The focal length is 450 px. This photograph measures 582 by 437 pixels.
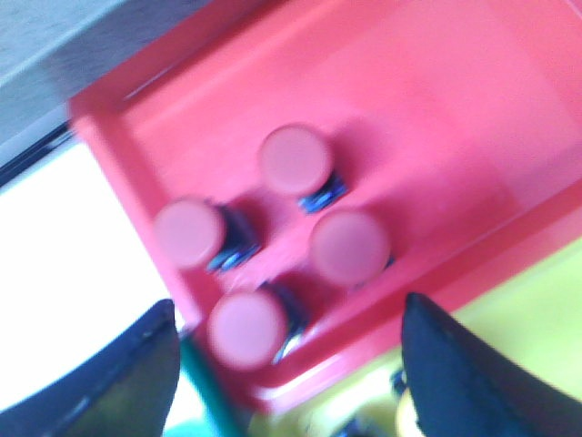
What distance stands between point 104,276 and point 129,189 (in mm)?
71

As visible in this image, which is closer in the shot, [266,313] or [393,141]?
[266,313]

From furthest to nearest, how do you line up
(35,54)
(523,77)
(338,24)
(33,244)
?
(33,244)
(338,24)
(523,77)
(35,54)

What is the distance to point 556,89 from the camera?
27.3 centimetres

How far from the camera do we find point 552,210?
25.3cm

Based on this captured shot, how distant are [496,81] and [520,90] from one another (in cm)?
1.5

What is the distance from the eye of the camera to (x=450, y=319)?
0.316ft

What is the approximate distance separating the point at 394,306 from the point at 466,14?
7.49 inches

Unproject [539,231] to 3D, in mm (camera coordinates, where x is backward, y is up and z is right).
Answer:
(-241, -13, 134)

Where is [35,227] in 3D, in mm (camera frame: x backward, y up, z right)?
(-331, -14, -185)

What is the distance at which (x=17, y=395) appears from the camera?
0.318 meters

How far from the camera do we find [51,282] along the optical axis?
323mm

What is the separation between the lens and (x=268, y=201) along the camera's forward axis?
30.0cm

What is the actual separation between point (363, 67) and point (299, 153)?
0.110 metres

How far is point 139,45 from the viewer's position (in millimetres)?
271

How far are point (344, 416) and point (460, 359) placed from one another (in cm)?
21.8

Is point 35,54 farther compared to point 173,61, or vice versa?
point 173,61

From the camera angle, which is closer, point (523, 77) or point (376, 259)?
point (376, 259)

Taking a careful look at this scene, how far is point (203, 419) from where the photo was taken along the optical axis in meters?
0.224

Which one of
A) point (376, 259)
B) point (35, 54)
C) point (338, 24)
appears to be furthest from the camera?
point (338, 24)

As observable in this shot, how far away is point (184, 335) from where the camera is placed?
9.40 inches

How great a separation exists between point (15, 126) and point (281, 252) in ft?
0.594

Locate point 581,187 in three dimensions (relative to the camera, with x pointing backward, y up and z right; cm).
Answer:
(-25.8, 1.2, 16.7)
